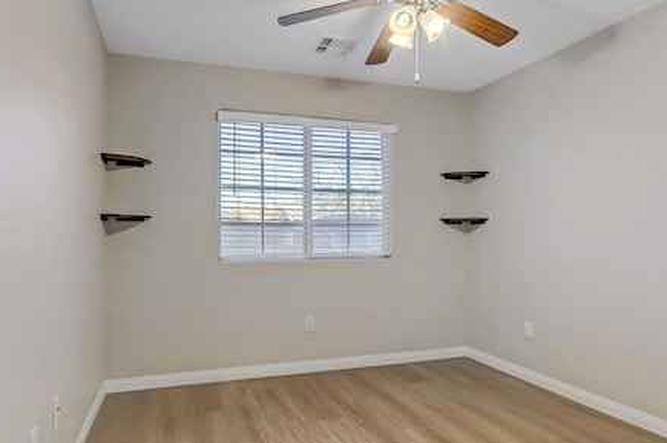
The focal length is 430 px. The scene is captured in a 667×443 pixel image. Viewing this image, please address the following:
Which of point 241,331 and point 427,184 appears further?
point 427,184

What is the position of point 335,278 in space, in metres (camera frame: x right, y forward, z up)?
(0.01, 3.74, -0.50)

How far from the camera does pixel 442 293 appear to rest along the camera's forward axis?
13.4 feet

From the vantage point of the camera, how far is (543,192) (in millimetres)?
3398

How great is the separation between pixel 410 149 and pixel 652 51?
186cm

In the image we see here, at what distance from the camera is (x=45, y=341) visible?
1621 millimetres

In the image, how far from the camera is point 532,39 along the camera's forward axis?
310cm

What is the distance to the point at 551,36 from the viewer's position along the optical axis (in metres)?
3.05

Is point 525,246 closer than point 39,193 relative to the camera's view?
No

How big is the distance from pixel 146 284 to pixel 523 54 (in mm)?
3359

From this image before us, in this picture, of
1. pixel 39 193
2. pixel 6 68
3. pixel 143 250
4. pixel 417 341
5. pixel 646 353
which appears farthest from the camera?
pixel 417 341

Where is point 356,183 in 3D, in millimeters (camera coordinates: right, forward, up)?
(205, 3895, 338)

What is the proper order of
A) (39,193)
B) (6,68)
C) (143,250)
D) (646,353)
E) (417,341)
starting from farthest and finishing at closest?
(417,341), (143,250), (646,353), (39,193), (6,68)

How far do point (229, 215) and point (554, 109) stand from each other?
2.65 m

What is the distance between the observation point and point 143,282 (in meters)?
3.22

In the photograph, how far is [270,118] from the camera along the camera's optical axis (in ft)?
11.8

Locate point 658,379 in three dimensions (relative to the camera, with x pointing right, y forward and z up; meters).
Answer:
(1.93, 2.55, -0.94)

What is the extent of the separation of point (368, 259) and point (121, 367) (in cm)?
215

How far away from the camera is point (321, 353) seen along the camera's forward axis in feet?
12.0

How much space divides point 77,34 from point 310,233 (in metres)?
2.15

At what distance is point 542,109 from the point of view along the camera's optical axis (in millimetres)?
3444

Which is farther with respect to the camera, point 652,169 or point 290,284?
point 290,284

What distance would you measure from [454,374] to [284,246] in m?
1.79
